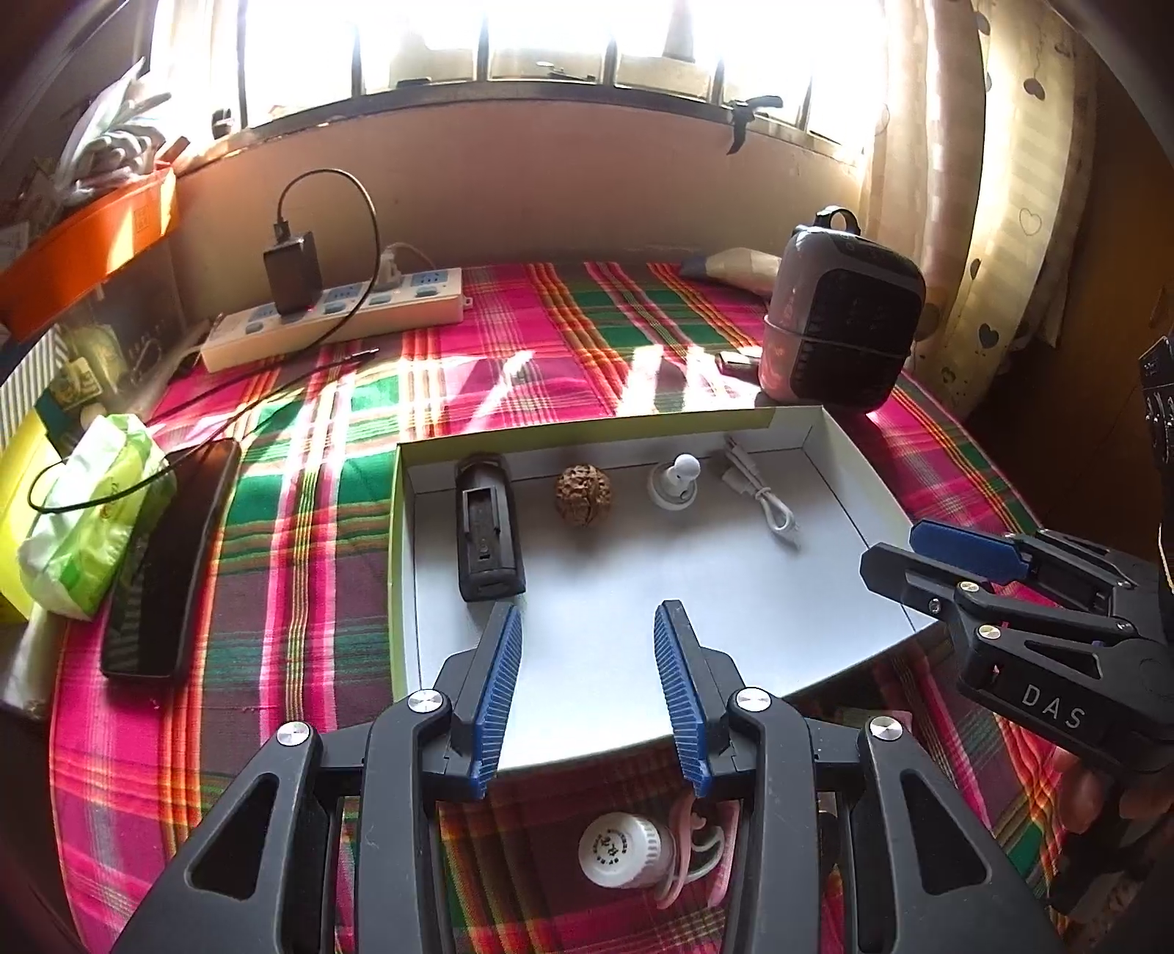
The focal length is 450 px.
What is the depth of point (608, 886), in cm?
9.9
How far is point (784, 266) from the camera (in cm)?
24.2
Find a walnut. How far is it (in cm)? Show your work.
Pixel: (580, 488)
Edge pixels: (583, 464), (583, 525)
Size in pixels = 525 - 464 = 61 px
Real size ≈ 2.8 cm
Depth = focal length × real size / size in pixels = 450 × 2.8 / 61 = 20.7 cm
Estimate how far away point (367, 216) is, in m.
0.38
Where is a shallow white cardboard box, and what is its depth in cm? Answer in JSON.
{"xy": [797, 617], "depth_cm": 19.0}
